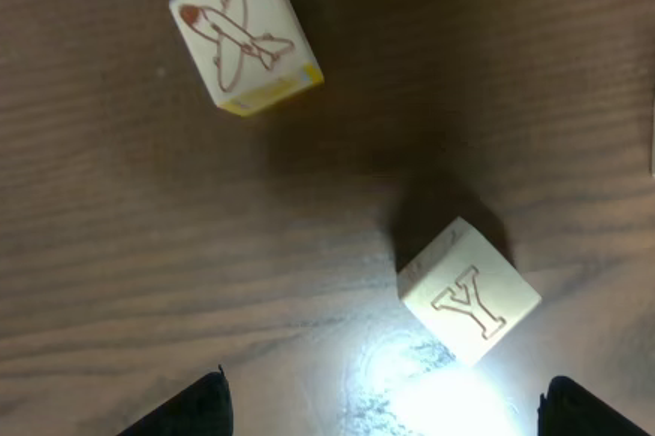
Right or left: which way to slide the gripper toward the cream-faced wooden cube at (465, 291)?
right
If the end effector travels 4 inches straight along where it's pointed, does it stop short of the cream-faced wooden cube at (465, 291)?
No
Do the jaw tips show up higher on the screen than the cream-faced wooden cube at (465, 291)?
No
